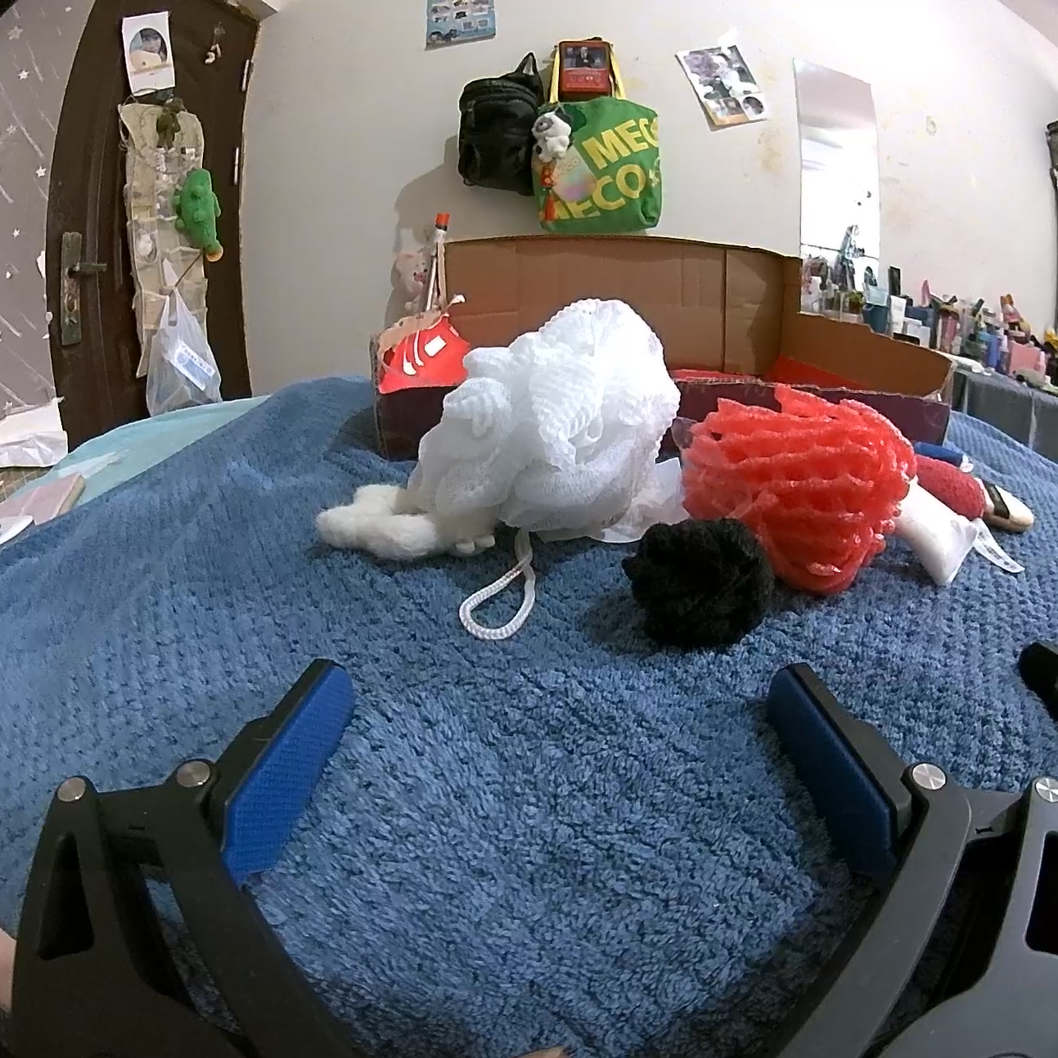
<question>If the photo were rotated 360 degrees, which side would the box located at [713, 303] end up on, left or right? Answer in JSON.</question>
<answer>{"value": "right"}</answer>
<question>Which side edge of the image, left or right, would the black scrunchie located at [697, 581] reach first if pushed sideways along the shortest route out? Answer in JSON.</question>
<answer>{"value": "right"}</answer>
